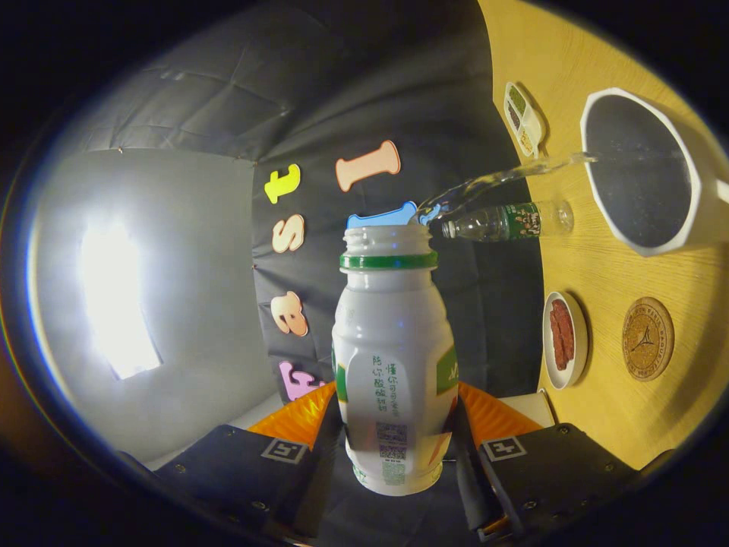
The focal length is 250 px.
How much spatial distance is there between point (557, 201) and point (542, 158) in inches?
4.72

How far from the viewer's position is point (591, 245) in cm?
21.2

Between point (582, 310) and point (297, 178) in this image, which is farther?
point (297, 178)

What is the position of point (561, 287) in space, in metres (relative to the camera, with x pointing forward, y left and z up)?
(0.329, -0.335, -0.024)

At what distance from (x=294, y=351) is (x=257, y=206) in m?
0.872

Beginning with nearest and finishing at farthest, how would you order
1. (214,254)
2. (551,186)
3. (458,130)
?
(551,186) → (458,130) → (214,254)

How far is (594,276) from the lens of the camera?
0.678 feet

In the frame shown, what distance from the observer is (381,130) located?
2.612ft

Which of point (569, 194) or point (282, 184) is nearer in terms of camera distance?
point (569, 194)

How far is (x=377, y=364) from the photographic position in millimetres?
81

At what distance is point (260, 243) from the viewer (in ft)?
3.962

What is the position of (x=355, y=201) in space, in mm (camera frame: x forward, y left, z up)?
(898, 38, 307)

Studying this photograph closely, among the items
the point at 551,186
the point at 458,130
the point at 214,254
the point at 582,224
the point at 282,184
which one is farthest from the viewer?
the point at 214,254

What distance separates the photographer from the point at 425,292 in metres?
0.087

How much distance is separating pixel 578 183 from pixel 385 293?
1.088 ft

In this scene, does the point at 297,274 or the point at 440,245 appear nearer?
the point at 440,245

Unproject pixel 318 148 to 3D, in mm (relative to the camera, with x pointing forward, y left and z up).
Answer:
(940, 216, 615)

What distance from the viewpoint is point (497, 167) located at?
0.627m

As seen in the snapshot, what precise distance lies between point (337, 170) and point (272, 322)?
0.893 meters

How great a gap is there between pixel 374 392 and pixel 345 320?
0.033m

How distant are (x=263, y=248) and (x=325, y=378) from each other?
793mm

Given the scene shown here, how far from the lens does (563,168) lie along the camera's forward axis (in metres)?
0.253

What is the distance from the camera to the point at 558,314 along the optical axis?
0.305m
